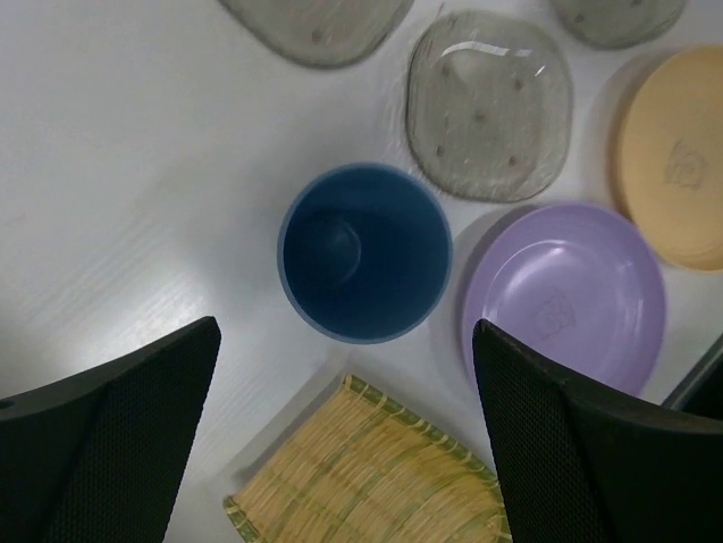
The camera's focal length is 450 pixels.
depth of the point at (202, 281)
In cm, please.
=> 31.5 centimeters
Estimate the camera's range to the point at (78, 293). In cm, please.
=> 29.5 centimeters
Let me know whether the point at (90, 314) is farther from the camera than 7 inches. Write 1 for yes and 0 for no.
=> 1
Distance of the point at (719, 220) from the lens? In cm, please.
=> 42.0 centimeters
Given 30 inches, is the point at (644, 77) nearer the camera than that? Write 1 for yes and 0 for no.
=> 1
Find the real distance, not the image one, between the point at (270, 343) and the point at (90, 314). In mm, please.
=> 123 millimeters
